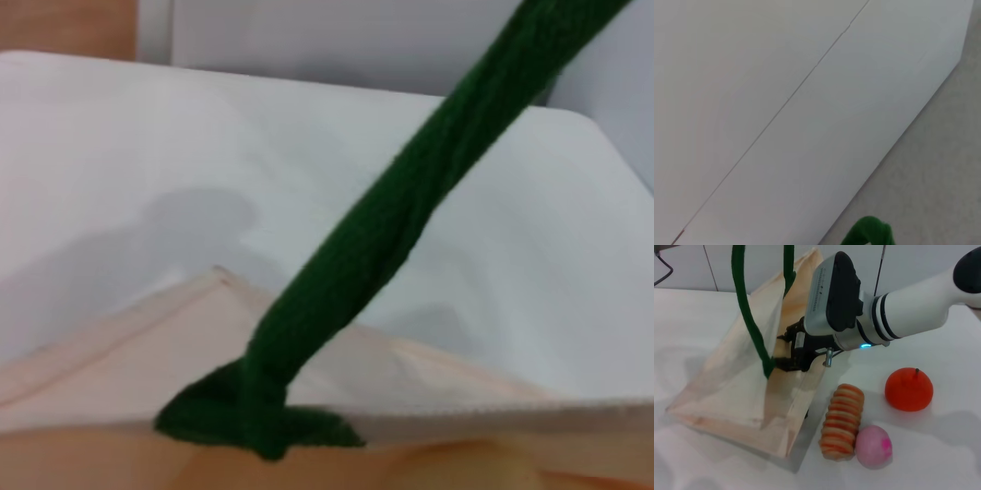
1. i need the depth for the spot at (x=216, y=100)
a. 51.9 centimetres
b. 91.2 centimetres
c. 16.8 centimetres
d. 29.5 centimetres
a. 51.9 centimetres
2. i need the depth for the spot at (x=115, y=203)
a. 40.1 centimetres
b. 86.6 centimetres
a. 40.1 centimetres
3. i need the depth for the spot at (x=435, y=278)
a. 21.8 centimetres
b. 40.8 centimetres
b. 40.8 centimetres
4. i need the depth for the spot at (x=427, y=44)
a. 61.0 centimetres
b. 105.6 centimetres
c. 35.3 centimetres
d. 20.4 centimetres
a. 61.0 centimetres
